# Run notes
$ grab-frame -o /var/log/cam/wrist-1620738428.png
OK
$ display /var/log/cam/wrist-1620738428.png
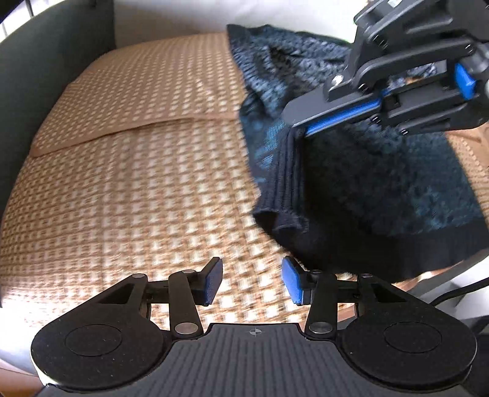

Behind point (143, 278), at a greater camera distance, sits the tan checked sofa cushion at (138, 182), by 0.132 m.
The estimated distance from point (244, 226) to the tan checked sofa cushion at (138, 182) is 0.123 m.
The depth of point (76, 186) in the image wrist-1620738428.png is 0.216 m.
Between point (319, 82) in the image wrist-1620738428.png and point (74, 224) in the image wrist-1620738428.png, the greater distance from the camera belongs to point (319, 82) in the image wrist-1620738428.png.
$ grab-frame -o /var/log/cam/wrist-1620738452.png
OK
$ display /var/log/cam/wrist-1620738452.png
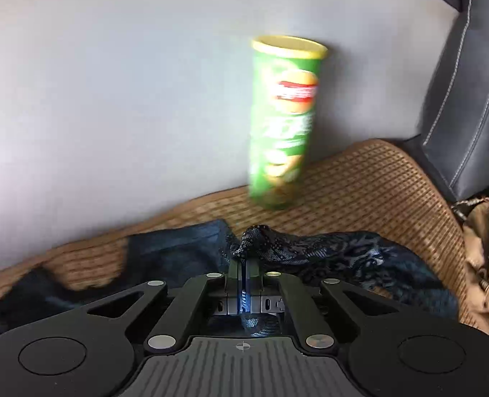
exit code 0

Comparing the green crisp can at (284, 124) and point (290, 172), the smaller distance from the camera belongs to the green crisp can at (284, 124).
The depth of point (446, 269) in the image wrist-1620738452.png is 0.317 m.
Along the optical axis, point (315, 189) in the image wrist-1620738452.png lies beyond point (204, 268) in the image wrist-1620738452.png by 0.085 m.
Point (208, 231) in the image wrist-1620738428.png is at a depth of 0.200 m.
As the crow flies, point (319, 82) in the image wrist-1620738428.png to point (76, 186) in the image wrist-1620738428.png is 0.388 m.
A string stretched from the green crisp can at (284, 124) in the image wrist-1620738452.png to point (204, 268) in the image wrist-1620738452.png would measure 0.176 m.
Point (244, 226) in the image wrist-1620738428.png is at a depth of 0.204 m.
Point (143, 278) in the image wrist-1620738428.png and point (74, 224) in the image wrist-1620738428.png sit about 0.173 m from each other.
